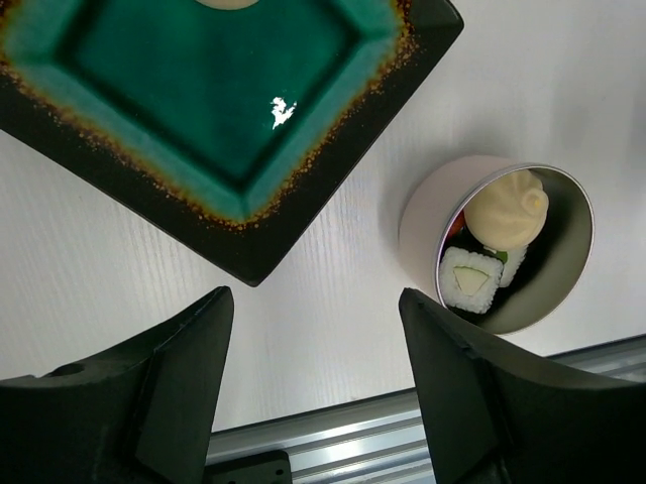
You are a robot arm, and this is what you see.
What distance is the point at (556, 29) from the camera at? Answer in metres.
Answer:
The camera is 0.269 metres from the point at (556, 29).
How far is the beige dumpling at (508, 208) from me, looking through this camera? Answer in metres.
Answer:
I'd estimate 0.243 metres.
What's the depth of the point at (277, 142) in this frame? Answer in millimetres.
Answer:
The point at (277, 142) sits about 242 millimetres away.
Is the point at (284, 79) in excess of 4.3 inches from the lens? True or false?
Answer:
True.
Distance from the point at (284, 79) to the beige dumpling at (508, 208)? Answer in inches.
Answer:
Approximately 6.2 inches.
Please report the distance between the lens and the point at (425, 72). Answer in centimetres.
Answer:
About 23.5 centimetres from the camera.
